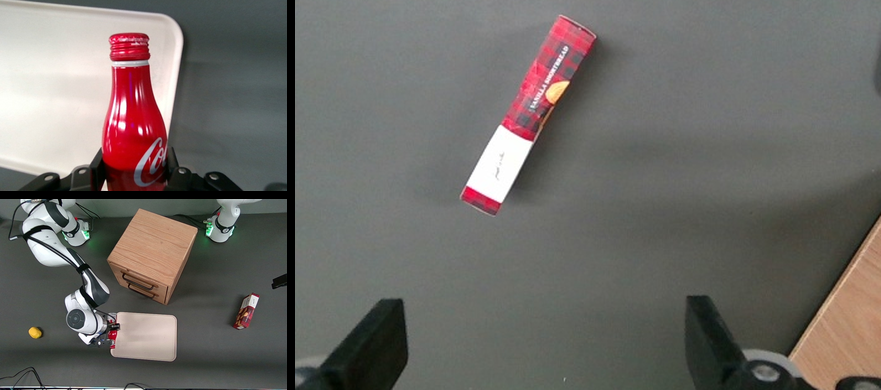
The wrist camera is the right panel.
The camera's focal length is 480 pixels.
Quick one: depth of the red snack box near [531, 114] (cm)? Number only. 47.2
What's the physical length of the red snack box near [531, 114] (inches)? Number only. 8.7
